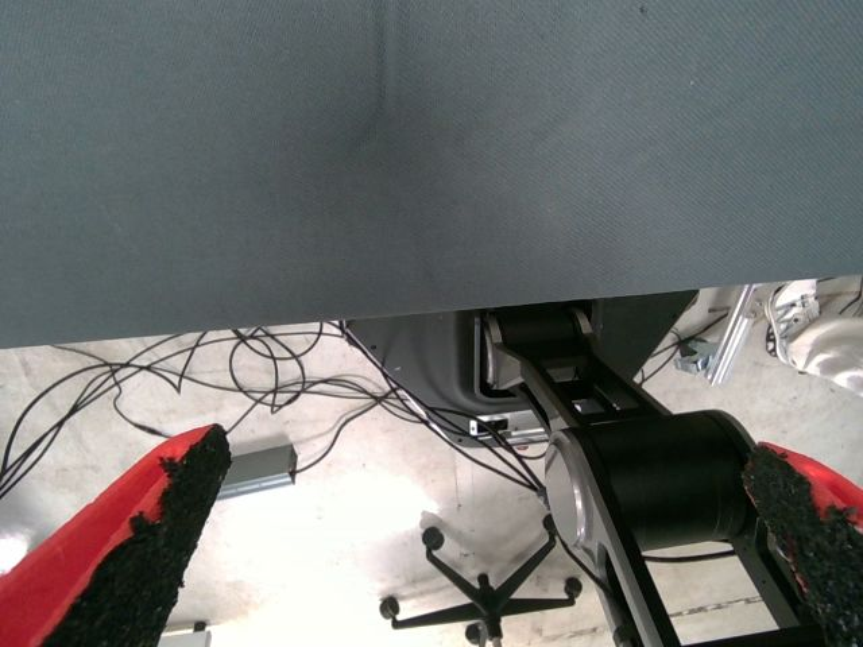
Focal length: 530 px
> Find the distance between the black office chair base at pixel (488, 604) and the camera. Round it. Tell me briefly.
The black office chair base at pixel (488, 604) is at a depth of 161 centimeters.
